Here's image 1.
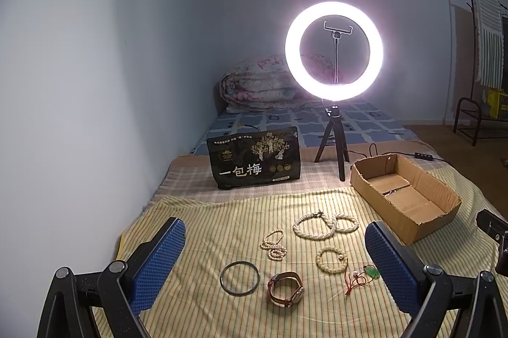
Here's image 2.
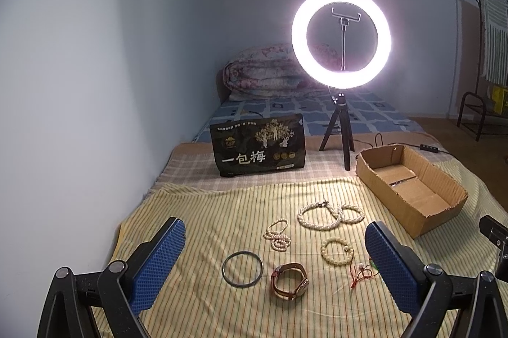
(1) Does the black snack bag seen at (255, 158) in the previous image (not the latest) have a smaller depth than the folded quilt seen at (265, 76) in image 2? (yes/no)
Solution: Yes
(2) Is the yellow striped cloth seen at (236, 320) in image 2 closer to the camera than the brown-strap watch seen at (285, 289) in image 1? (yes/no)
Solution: Yes
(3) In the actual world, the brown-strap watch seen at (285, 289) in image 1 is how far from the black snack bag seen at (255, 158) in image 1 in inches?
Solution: 13.6
